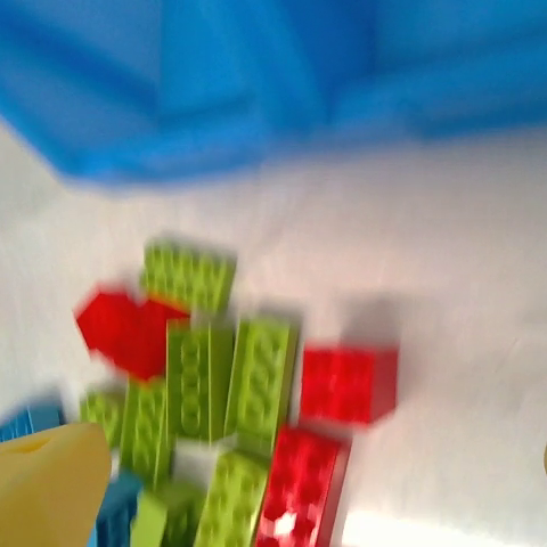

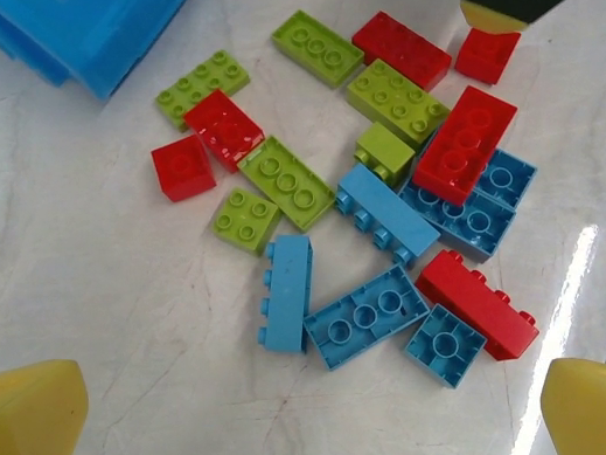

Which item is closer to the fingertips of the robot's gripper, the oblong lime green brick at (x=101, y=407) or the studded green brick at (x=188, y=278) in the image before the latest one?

The studded green brick.

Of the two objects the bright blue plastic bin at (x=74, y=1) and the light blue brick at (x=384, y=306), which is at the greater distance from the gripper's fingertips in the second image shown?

The bright blue plastic bin.

